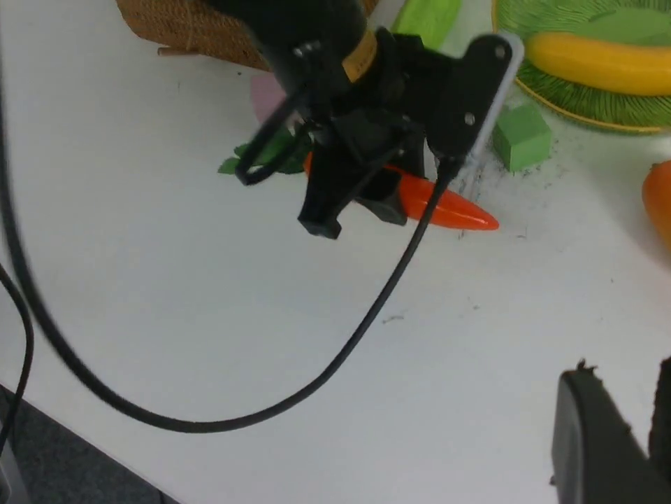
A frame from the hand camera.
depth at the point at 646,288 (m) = 0.45
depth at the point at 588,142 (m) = 0.53
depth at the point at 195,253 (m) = 0.54
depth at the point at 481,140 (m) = 0.34
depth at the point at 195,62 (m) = 0.66
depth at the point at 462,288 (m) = 0.48
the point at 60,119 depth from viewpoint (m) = 0.66
